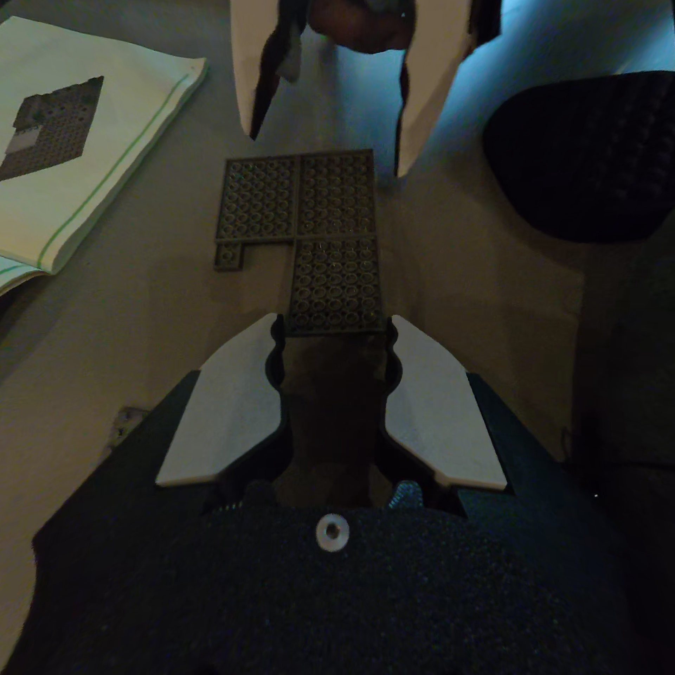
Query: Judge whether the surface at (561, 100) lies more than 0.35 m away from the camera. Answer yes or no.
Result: no
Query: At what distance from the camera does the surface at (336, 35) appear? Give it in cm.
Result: Roughly 17 cm from the viewpoint.
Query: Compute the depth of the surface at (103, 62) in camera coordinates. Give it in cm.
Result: I'd say 22 cm.
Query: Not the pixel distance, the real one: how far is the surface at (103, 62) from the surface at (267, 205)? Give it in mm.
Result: approx 198 mm
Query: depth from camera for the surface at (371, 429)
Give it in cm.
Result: 14 cm, roughly.
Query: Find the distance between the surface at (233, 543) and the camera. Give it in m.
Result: The depth is 0.05 m.
